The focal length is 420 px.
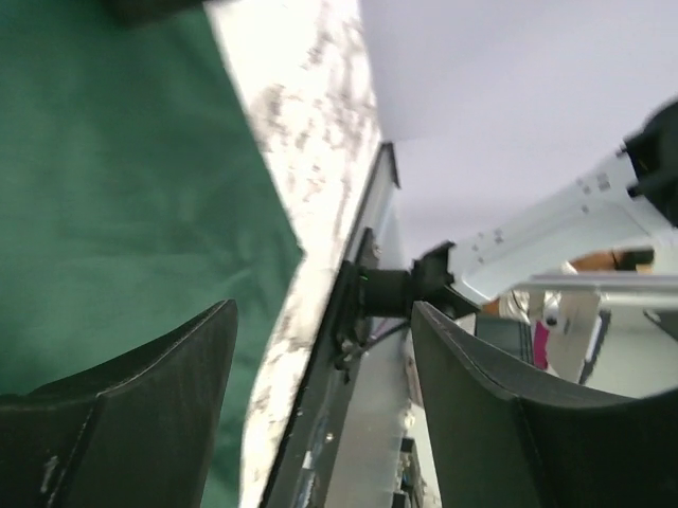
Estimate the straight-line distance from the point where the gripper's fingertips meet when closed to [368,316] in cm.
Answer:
39.1

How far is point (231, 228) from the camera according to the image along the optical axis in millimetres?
264

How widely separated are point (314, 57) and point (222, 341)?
1.162 ft

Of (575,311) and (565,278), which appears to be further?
(575,311)

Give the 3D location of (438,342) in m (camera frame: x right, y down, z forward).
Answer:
(0.027, 0.023, 0.116)

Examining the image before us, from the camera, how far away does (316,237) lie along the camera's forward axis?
16.32 inches

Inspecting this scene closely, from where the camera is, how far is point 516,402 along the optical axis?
6.5 cm

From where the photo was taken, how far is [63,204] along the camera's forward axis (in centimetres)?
15.6

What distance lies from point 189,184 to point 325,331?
25.3cm

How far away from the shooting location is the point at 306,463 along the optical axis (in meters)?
0.40

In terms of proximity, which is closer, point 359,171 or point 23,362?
point 23,362

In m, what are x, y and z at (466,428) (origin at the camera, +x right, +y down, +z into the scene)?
(0.027, 0.037, 0.091)

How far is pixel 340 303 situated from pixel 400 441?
51.7cm

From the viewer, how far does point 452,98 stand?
2.068 ft

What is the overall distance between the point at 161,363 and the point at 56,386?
1.9 cm

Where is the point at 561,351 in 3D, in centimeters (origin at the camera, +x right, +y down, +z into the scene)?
(48.2, 20.3, 90.1)

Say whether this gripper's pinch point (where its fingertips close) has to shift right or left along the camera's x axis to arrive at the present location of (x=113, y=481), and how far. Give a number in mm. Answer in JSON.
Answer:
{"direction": "left", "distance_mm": 33}

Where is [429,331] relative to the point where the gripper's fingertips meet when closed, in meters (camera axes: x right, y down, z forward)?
(0.034, 0.004, -0.021)

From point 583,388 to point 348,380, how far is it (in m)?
0.44

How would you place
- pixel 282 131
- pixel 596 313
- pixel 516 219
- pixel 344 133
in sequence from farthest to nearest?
pixel 596 313, pixel 344 133, pixel 516 219, pixel 282 131

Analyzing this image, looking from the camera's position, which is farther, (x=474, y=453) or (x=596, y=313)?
(x=596, y=313)

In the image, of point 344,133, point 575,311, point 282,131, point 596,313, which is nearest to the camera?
point 282,131

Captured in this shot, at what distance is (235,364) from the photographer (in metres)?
0.27

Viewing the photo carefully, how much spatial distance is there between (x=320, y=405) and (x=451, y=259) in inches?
8.32

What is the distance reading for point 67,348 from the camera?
0.16 m

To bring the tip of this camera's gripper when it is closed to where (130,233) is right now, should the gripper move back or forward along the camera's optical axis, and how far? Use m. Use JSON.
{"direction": "forward", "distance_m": 0.037}

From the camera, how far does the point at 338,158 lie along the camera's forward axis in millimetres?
478
